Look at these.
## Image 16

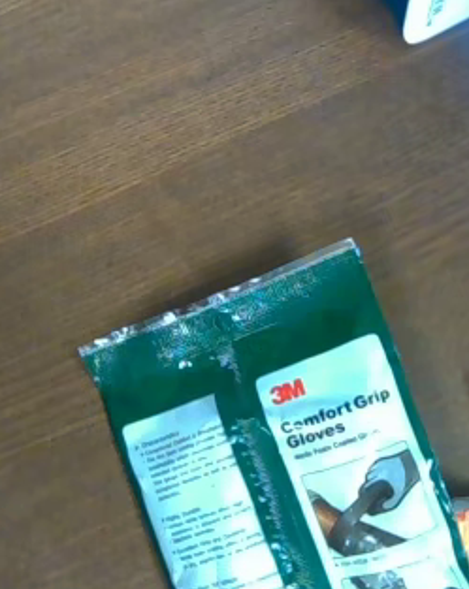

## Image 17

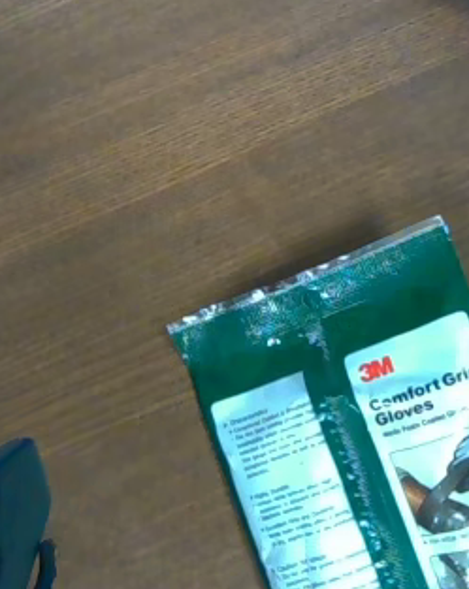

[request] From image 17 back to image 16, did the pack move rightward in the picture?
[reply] No.
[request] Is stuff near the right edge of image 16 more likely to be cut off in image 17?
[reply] Yes.
